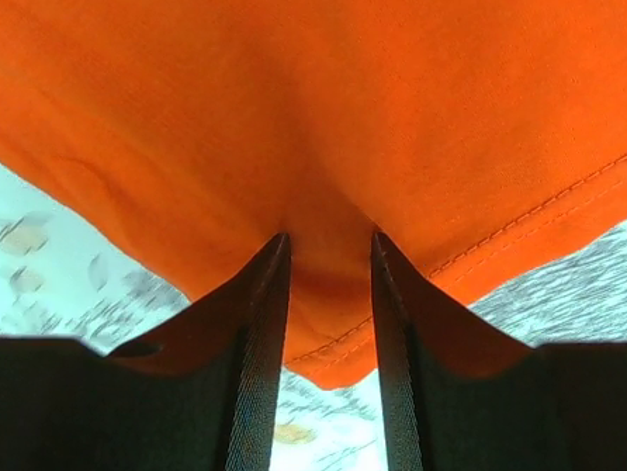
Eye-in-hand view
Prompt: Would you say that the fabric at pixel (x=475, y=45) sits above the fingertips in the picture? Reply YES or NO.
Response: YES

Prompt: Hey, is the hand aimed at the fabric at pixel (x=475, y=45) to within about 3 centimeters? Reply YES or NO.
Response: NO

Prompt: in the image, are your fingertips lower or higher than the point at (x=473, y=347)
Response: higher

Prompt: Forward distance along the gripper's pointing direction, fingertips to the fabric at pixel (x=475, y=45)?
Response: about 0.5 inches

